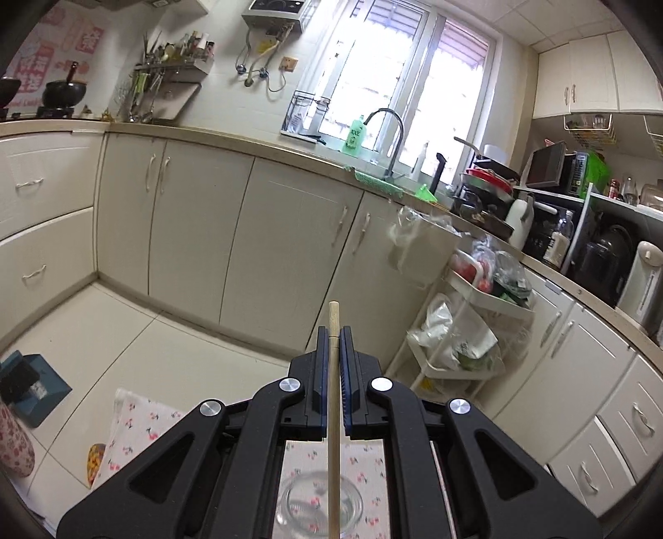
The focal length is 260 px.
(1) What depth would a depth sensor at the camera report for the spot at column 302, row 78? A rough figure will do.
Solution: 1.12m.
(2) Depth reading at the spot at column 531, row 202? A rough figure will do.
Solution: 0.88m.
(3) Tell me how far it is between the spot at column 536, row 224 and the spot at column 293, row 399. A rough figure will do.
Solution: 1.44m.
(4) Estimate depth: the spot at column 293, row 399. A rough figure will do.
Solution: 0.07m.
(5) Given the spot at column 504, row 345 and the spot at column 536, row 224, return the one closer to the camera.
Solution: The spot at column 504, row 345.
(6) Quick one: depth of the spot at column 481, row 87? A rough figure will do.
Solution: 1.15m.
